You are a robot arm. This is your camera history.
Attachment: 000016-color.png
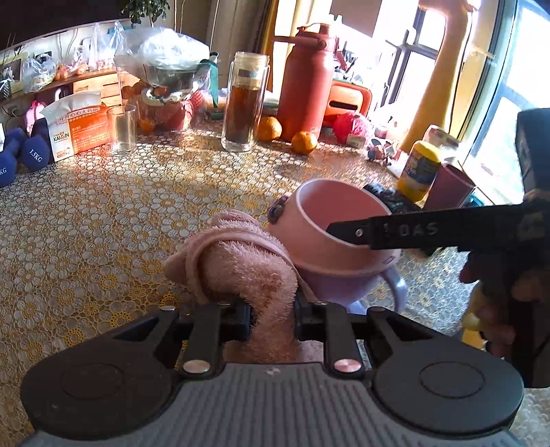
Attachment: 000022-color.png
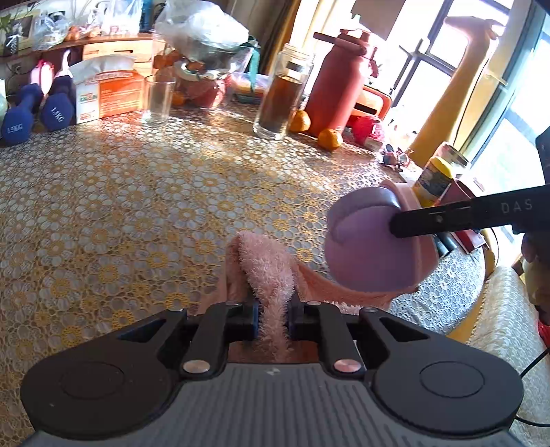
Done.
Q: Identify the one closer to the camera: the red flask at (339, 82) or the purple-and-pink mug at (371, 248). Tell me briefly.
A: Closer: the purple-and-pink mug
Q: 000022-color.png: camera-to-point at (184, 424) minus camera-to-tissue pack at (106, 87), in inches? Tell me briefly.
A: Just about -10.4 in.
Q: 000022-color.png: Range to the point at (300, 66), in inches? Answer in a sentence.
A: The camera is 13.8 in from the point at (300, 66).
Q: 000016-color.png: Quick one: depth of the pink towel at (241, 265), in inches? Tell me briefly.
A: Close to 4.6 in.
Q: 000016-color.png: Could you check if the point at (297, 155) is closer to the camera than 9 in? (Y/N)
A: N
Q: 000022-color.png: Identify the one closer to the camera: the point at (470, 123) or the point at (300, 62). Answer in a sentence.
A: The point at (300, 62) is closest.
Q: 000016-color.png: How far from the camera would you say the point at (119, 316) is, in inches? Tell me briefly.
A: 7.3 in.
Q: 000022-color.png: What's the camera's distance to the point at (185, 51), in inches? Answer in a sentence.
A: That's 14.1 in.
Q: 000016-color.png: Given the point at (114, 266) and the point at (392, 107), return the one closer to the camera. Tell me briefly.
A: Closer: the point at (114, 266)
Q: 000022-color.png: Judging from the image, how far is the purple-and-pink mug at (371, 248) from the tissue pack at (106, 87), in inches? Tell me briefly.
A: roughly 17.2 in
